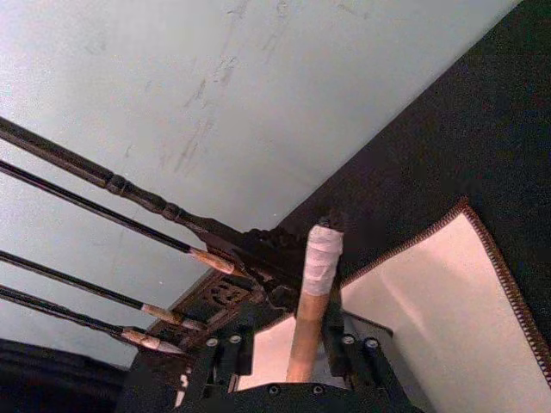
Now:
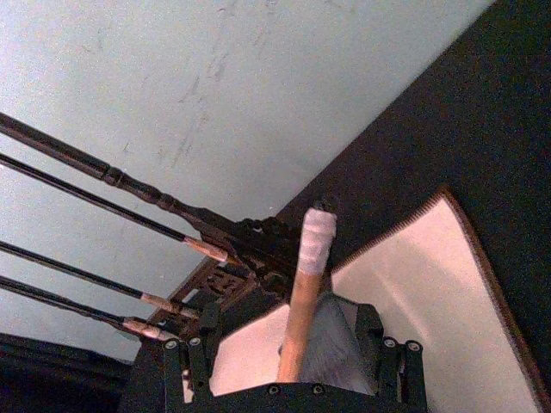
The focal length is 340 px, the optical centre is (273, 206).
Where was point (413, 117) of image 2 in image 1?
[426, 125]
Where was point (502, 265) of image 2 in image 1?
[529, 284]
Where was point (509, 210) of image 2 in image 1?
[534, 225]
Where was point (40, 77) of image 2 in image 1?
[41, 79]
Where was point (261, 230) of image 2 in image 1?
[268, 241]
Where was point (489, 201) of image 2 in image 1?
[512, 216]
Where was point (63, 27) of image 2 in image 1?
[65, 28]
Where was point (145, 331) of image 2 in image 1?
[144, 342]
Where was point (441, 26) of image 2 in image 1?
[455, 32]
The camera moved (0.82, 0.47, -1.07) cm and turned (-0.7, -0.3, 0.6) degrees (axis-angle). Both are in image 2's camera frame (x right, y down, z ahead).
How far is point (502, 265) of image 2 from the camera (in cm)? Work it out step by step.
Same point in image 1: (529, 284)
Lens distortion: small
Without the rotation = (529, 284) rotated by (0.7, 0.3, -0.6) degrees = (532, 277)
Disparity in x = 532 - 502 = 30 px
Pixels from centre = 532 - 273 = 259 px
Depth = (focal length * move right - pixels from centre * move ahead) / disparity = (340 * 0.82 - 259 * (-1.07)) / 30 = (278.8 - (-277.13)) / 30 = 555.93 / 30 = 18.5 cm
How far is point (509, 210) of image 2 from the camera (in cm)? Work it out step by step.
Same point in image 1: (534, 225)
Lens distortion: small
Without the rotation = (534, 225) rotated by (0.7, 0.3, -0.6) degrees = (537, 218)
Disparity in x = 537 - 509 = 28 px
Pixels from centre = 537 - 273 = 264 px
Depth = (focal length * move right - pixels from centre * move ahead) / disparity = (340 * 0.82 - 264 * (-1.07)) / 28 = (278.8 - (-282.48)) / 28 = 561.28 / 28 = 20.0 cm
